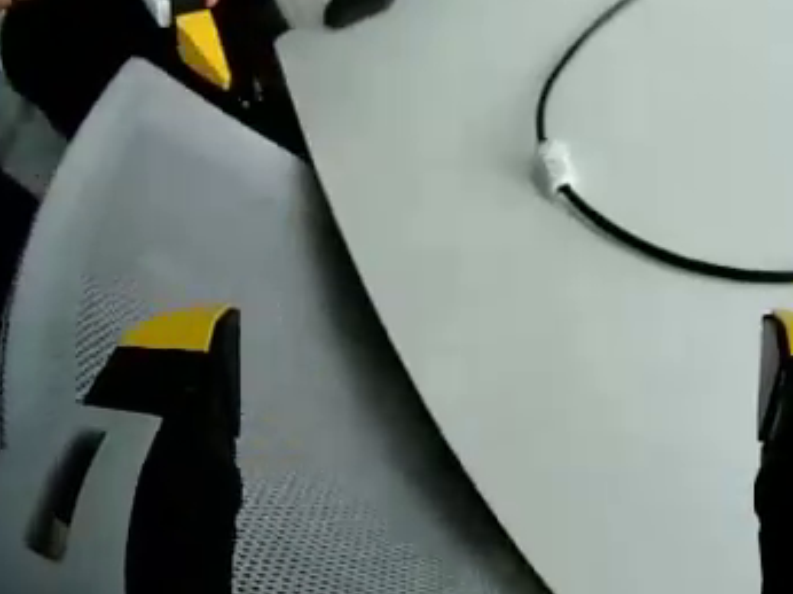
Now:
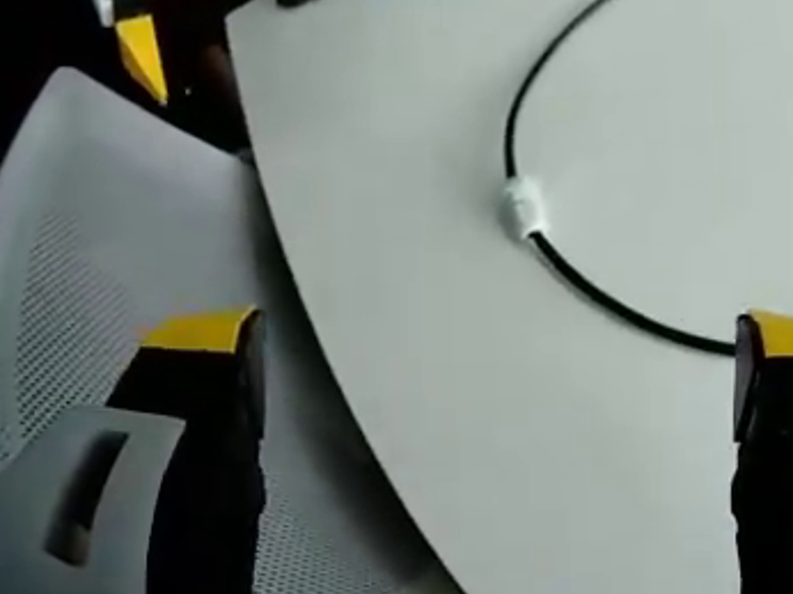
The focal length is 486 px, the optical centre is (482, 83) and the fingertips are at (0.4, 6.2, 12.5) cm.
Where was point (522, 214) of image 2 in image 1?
[552, 172]
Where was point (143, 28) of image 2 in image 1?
[203, 21]
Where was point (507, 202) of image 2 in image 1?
[539, 164]
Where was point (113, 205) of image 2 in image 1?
[170, 192]
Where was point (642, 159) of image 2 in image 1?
[663, 126]
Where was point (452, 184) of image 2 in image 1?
[489, 154]
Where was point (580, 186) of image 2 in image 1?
[607, 156]
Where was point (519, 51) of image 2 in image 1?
[548, 48]
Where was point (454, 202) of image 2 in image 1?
[491, 169]
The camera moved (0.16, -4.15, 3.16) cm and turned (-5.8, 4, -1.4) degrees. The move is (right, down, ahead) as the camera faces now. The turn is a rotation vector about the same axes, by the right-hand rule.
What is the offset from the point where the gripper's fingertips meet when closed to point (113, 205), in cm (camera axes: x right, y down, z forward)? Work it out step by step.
Same point in image 1: (170, 192)
Lens distortion: too large to triangulate
Depth by eye ≈ 23.0 cm
Right of the camera ≈ -22.8 cm
Down from the camera ≈ 7.5 cm
Offset = (right, down, depth) - fingertips = (-22.8, 7.5, 23.0) - (0.4, 6.2, 12.5) = (-23.2, 1.3, 10.5) cm
Is that point where the fingertips would close? no
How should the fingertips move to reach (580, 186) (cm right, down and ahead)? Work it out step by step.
Same point in image 1: (607, 156)
Lens distortion: small
Without the rotation = (607, 156) rotated by (5.8, -4, 1.4) degrees = (569, 108)
Disparity in y = 108 - 186 = -78 px
Pixels from centre = 108 - 83 = 25 px
Depth = (focal length × move down - pixels from centre × move ahead) / disparity = (486 × (-4.15) - 25 × 3.16) / (-78) = (-2016.9 - 79) / (-78) = -2095.9 / (-78) = 26.9 cm
Right of the camera ≈ 5.6 cm
Down from the camera ≈ 5.9 cm
Offset = (right, down, depth) - fingertips = (5.6, 5.9, 26.9) - (0.4, 6.2, 12.5) = (5.2, -0.3, 14.4) cm
Is that point where the fingertips would close? no
